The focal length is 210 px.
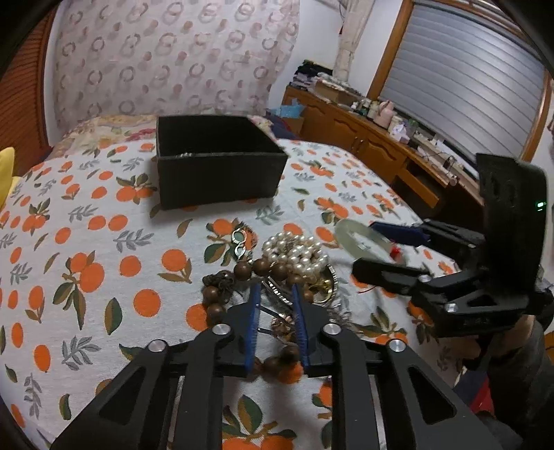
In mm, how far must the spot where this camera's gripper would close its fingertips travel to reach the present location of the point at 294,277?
25

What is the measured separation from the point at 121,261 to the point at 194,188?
0.092 meters

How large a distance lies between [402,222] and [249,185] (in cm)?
25.7

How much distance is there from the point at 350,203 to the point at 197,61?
197.5 cm

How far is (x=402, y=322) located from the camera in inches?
6.70

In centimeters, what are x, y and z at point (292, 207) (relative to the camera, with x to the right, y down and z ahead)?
(1.8, -3.2, 24.2)

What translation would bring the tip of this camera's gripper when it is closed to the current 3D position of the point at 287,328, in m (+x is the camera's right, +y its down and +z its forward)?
(0.008, 0.030, 0.009)

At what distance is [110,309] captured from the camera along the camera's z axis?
108mm

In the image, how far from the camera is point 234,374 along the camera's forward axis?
0.064 metres

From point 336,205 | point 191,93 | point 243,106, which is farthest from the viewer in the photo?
point 243,106

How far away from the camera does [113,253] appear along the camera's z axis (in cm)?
13.6

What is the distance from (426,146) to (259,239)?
5.705 ft

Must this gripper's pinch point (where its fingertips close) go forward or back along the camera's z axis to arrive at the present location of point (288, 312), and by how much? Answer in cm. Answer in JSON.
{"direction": "forward", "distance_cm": 2.0}

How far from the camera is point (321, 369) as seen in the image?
0.209 feet

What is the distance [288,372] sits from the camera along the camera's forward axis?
11.9 centimetres

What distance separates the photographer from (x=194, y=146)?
260 mm

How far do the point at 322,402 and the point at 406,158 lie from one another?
1398 mm

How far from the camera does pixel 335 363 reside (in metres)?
0.061

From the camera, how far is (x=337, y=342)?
0.068 metres

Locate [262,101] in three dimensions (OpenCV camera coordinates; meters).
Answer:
(-0.141, -1.385, 1.877)

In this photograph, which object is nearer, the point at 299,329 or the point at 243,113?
the point at 299,329

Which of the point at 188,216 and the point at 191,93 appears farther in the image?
the point at 191,93

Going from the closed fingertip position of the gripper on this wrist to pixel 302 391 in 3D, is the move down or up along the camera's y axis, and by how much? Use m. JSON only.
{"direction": "down", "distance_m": 0.067}

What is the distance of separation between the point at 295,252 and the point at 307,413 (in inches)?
4.66

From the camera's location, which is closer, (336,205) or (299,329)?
(299,329)

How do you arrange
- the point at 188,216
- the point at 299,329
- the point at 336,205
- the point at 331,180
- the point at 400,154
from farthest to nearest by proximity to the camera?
the point at 400,154
the point at 331,180
the point at 336,205
the point at 188,216
the point at 299,329

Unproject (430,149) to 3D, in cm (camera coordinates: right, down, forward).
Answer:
(118.8, -66.5, 122.8)
